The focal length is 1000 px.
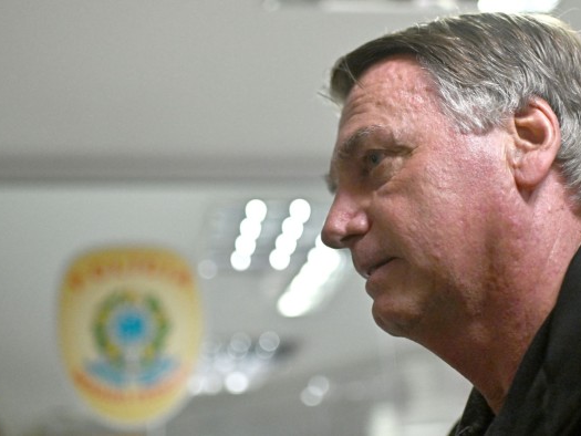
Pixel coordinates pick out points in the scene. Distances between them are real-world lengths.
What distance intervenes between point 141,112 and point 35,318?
3.86 ft

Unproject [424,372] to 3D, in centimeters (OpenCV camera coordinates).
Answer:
(49, 57, 369)

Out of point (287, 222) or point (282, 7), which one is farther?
point (287, 222)

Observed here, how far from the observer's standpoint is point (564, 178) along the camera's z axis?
1.04 m

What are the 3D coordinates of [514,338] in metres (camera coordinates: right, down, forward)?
(0.22, 0.12, 0.99)

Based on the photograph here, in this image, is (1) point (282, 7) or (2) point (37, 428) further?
(2) point (37, 428)

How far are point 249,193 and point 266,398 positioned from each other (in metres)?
0.90

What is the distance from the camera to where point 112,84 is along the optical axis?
269cm

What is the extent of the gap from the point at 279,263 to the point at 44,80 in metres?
1.42

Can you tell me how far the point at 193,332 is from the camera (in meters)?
3.60

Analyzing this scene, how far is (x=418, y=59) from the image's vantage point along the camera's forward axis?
110cm

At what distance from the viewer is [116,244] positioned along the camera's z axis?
361 cm

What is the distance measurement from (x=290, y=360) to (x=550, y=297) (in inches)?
116

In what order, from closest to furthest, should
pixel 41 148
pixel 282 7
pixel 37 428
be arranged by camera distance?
pixel 282 7
pixel 41 148
pixel 37 428

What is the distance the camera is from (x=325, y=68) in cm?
265

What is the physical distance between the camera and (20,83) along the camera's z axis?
8.72 ft

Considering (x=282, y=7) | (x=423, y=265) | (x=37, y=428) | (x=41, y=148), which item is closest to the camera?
(x=423, y=265)

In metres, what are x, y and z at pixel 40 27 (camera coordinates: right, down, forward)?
(-0.60, -0.46, 2.44)

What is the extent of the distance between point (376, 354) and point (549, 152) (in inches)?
112

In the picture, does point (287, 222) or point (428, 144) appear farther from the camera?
point (287, 222)

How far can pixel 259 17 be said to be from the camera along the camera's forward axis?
8.05 feet

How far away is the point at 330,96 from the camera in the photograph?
1.27 m

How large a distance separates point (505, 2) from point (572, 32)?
133 cm
